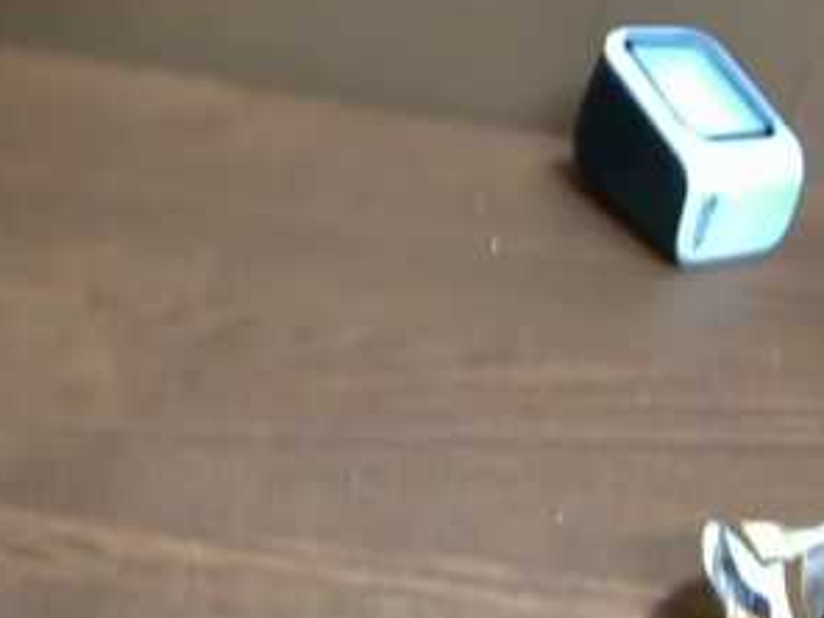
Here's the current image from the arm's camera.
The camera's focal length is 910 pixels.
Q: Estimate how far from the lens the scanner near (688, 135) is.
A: 18.3 inches
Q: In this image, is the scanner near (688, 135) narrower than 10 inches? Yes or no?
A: yes
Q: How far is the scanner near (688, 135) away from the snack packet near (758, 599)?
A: 10.6 inches
